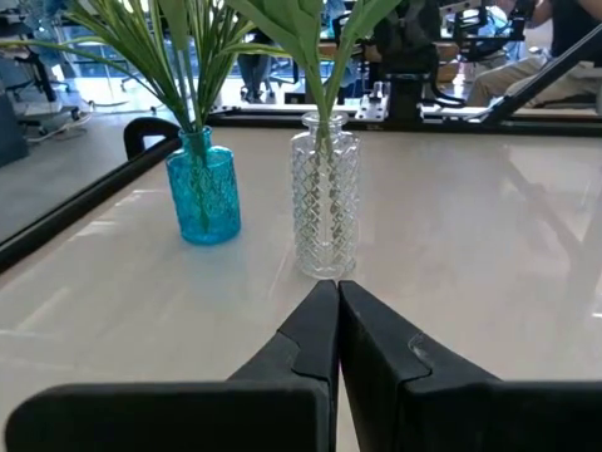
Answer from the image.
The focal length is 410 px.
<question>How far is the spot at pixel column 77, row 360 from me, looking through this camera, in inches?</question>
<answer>That's 11.1 in.</answer>
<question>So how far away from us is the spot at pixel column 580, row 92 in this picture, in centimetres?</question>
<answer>I'd say 68.8 cm.</answer>
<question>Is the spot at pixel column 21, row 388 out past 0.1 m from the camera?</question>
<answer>Yes.</answer>
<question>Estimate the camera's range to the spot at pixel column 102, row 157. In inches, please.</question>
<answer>Maybe 119.6 in.</answer>
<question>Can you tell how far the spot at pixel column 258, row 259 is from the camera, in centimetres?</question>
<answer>The depth is 38.3 cm.</answer>
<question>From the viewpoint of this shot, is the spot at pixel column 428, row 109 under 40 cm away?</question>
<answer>No.</answer>
